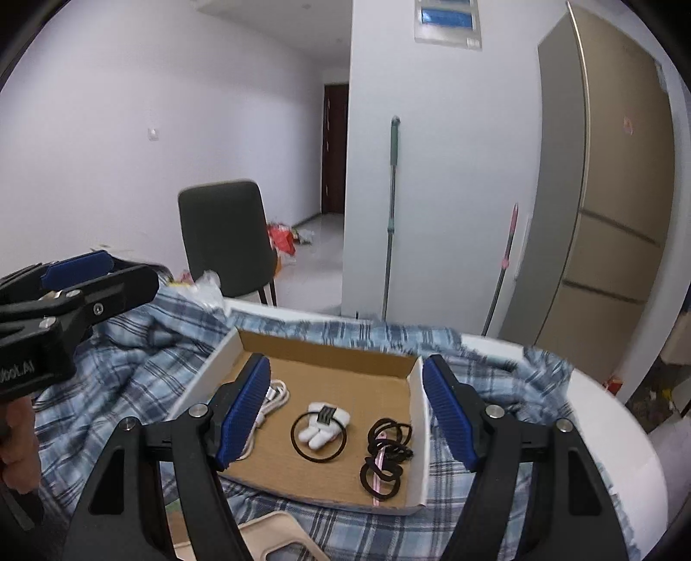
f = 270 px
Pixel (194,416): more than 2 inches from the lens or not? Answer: Yes.
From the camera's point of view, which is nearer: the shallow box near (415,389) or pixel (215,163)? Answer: Pretty sure it's the shallow box near (415,389).
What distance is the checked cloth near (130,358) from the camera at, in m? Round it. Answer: It's about 0.28 metres away.
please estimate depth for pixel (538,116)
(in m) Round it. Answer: It's 0.79 metres away.
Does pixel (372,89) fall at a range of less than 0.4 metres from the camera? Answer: No.
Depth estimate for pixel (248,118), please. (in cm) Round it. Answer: I'd say 208 centimetres.
